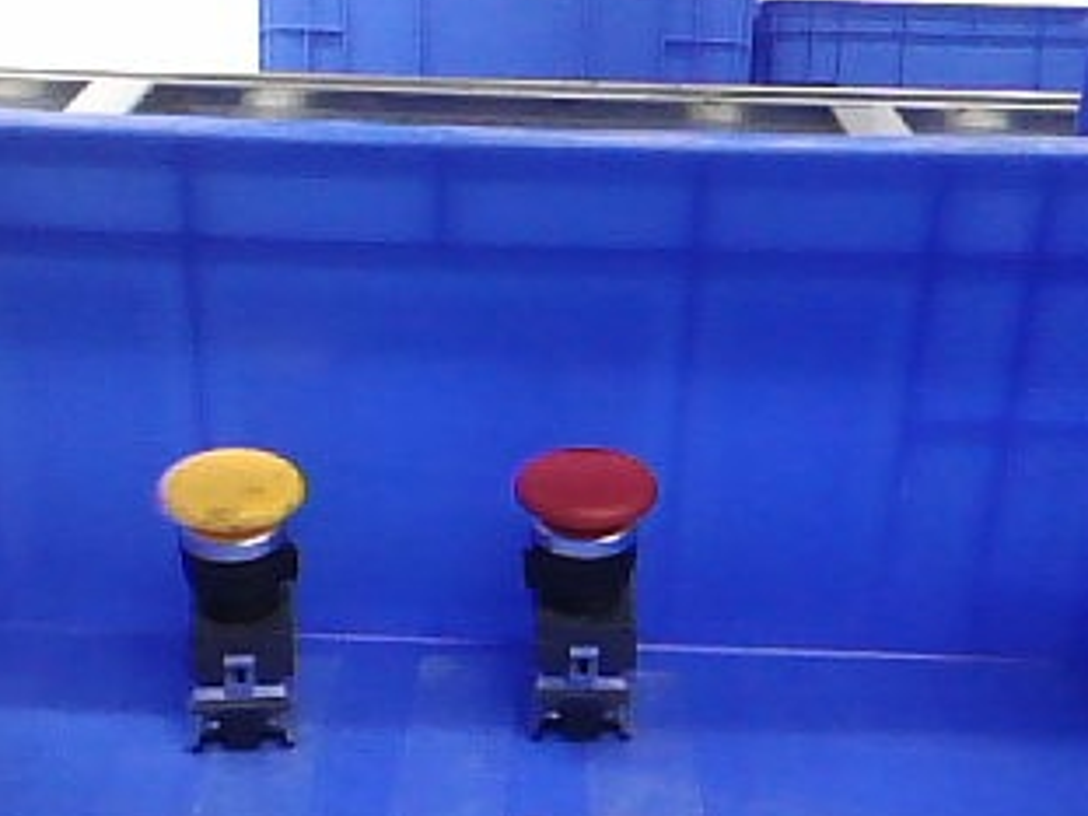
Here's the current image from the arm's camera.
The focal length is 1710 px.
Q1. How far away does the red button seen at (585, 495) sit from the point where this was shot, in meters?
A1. 0.432

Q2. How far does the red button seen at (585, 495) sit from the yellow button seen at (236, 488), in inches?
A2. 3.5

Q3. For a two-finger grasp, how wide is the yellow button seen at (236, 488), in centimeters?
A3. 3.6

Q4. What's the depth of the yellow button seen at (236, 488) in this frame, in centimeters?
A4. 42.8

